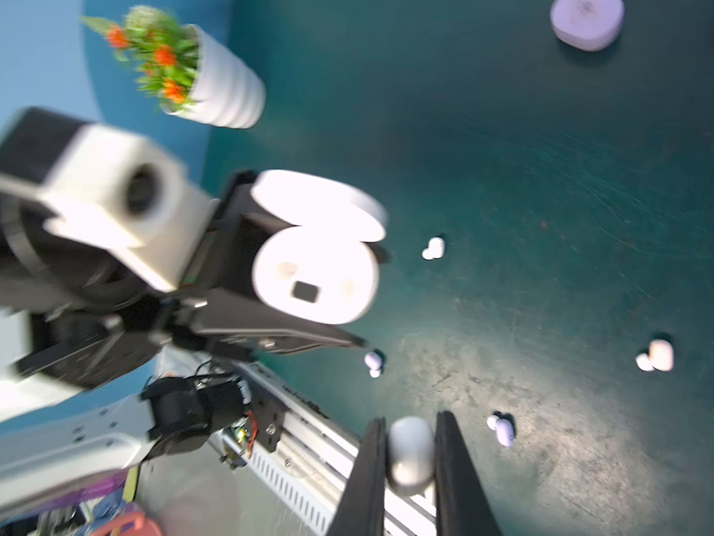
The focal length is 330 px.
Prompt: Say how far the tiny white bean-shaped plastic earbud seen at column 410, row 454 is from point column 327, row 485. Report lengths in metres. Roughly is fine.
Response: 0.44

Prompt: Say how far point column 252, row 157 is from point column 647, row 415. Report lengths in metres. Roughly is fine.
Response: 0.62

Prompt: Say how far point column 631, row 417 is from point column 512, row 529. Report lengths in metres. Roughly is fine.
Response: 0.15

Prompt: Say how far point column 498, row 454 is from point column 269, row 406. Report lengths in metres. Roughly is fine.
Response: 0.34

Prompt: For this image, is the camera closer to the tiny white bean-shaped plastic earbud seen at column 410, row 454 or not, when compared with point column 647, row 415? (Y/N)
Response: Y.

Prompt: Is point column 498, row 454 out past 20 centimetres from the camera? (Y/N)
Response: Y.

